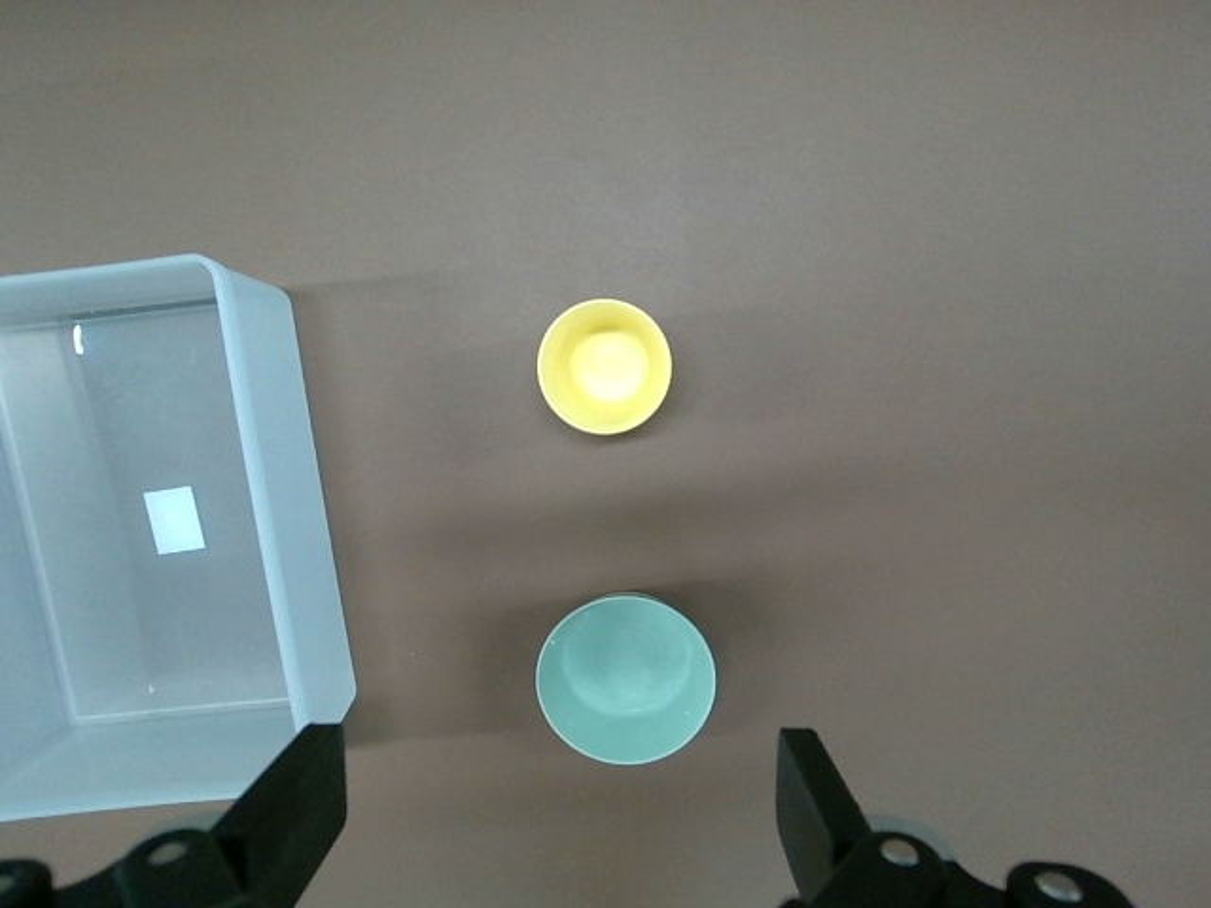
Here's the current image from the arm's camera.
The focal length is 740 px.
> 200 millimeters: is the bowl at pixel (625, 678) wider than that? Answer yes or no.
No
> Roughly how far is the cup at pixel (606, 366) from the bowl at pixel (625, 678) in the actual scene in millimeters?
227 millimeters
